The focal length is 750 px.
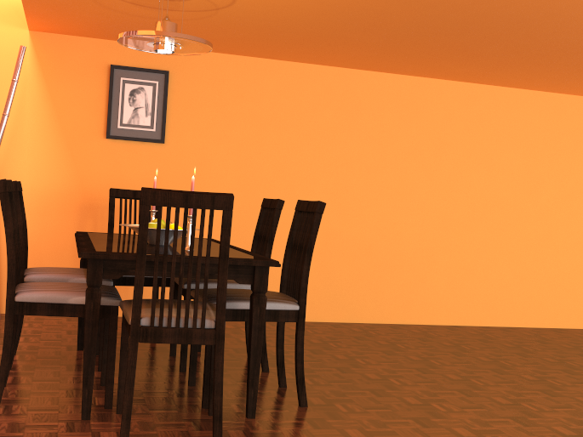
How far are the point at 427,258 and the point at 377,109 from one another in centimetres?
109

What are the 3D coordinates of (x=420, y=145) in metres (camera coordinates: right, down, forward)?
(0.89, -0.50, 5.25)

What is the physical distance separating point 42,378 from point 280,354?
980mm

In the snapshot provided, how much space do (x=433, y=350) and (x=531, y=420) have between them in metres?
1.36

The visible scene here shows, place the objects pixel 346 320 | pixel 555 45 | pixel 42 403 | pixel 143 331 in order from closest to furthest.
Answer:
pixel 143 331 → pixel 42 403 → pixel 555 45 → pixel 346 320

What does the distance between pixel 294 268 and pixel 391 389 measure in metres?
0.73

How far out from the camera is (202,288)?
11.0 feet

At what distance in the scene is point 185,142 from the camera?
478 cm

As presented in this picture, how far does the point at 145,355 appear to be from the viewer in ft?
11.9

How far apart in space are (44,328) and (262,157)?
1745 millimetres

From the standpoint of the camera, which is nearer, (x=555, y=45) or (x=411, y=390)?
(x=411, y=390)

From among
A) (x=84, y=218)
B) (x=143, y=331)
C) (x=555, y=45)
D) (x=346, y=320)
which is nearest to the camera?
(x=143, y=331)

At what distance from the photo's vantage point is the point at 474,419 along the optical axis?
2.93 meters

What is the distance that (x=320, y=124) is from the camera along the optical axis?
5040 mm

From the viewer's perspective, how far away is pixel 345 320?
5143 millimetres

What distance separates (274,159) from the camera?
496 cm

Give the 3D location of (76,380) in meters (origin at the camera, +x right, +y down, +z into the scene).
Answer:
(-0.88, 0.66, 3.06)

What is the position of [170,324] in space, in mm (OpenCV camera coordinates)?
(-372, 326, 2311)

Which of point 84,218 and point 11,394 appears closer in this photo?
point 11,394

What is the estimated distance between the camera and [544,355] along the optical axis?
443 cm

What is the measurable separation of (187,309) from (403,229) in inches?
123

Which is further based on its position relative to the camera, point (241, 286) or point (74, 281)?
point (241, 286)

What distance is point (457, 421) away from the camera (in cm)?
288
